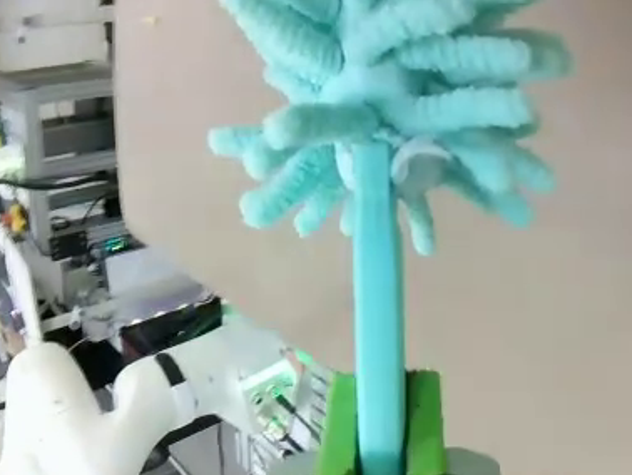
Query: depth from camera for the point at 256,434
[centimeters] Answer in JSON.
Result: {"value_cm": 89.6}
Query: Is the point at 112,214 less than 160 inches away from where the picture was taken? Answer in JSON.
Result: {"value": true}
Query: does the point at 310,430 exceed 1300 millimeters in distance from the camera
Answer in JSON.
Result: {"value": false}
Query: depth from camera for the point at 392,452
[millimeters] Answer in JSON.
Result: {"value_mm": 115}
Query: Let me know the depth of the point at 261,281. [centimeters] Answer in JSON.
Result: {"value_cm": 65.8}
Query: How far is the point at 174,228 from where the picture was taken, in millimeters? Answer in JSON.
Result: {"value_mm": 797}
